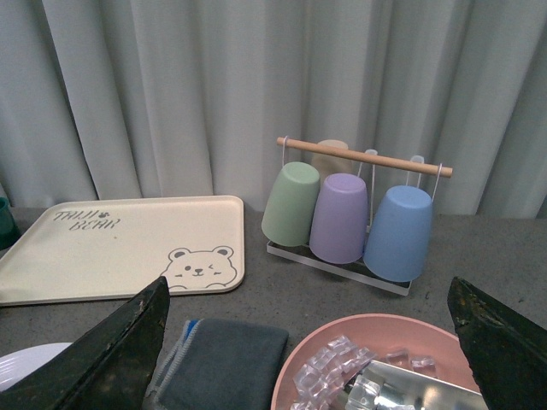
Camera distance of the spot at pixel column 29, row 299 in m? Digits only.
0.470

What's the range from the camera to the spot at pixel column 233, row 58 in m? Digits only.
0.552

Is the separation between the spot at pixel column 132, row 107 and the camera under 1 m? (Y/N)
Y

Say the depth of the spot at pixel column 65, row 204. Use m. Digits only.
0.680

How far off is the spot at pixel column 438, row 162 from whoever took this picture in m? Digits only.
0.673

